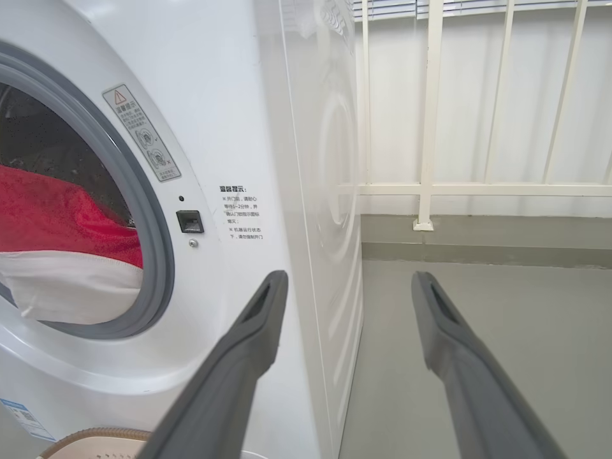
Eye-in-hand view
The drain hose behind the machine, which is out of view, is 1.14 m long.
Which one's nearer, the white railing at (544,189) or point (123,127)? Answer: Going with point (123,127).
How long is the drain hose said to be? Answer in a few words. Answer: 1.14 m long
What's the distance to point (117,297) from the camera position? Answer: I'd say 37.0 cm.
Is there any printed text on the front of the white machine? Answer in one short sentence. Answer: Yes, there is printed text on its front.
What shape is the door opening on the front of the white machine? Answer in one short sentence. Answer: The door opening is round.
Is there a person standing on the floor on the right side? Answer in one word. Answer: No
